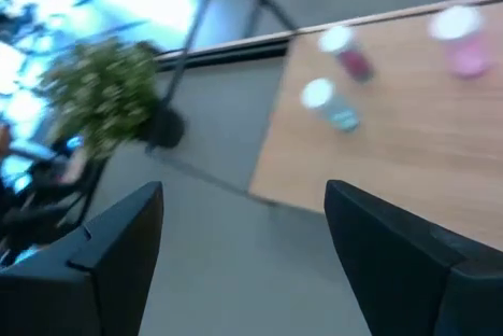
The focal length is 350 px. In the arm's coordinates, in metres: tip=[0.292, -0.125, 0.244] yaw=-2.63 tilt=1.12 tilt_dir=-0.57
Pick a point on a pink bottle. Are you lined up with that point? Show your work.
Pink bottle: at (456, 25)
Spot straight below the gripper: (448, 285)
Gap right in the image ≈ 0.068 m
Gap up in the image ≈ 0.144 m
Image right, in the arm's axes = (cos(yaw), sin(yaw)) = (cos(-2.63), sin(-2.63)) = (-0.872, -0.490)
Image up, in the arm's axes = (-sin(yaw), cos(yaw)) = (0.490, -0.872)
Move = gap right × image right + gap up × image up = 0.068 × (-0.872, -0.490) + 0.144 × (0.490, -0.872) = (0.011, -0.159) m
New position = tip + move = (0.292, -0.125) + (0.011, -0.159) = (0.303, -0.284) m
Length of the move = √(0.011² + (-0.159)²) = 0.159 m
Lined up (within 0.02 m)? 0.159 ≥ 0.02, so no
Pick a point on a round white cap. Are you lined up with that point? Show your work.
Round white cap: at (318, 92)
Spot straight below the gripper: (448, 285)
Gap right in the image ≈ -0.034 m
Gap up in the image ≈ 0.144 m
Image right, in the arm's axes = (cos(yaw), sin(yaw)) = (cos(-2.63), sin(-2.63)) = (-0.872, -0.490)
Image up, in the arm's axes = (-sin(yaw), cos(yaw)) = (0.490, -0.872)
Move = gap right × image right + gap up × image up = -0.034 × (-0.872, -0.490) + 0.144 × (0.490, -0.872) = (0.100, -0.109) m
New position = tip + move = (0.292, -0.125) + (0.100, -0.109) = (0.392, -0.234) m
Length of the move = √(0.100² + (-0.109)²) = 0.148 m
Lined up (within 0.02 m)? 0.148 ≥ 0.02, so no
